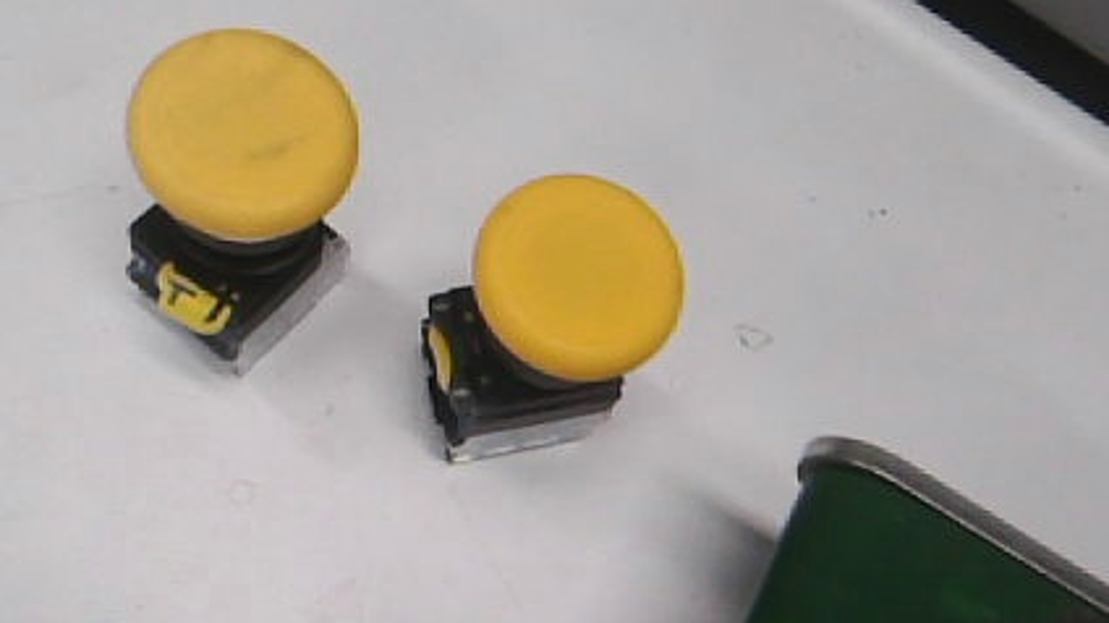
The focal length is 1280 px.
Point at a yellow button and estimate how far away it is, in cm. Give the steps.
Pixel: (239, 119)
Endpoints: (129, 134), (357, 134)
Apparent span = 357 - 129 = 228 px
Real span: about 3.7 cm
Depth = focal length * real span / apparent span = 1280 * 3.7 / 228 = 20.8 cm
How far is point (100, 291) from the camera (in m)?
0.276
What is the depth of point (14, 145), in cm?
28.1
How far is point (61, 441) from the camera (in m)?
0.265
